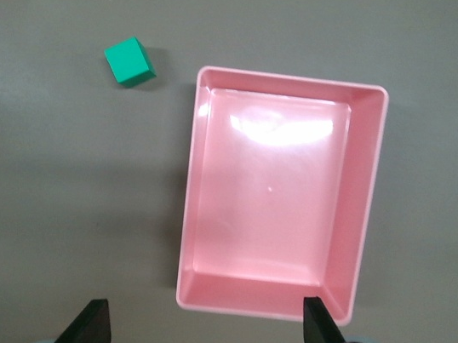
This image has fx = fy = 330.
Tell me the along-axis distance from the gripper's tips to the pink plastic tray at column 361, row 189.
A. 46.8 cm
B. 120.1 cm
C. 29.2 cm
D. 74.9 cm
C
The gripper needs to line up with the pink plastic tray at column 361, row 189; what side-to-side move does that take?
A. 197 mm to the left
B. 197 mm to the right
B
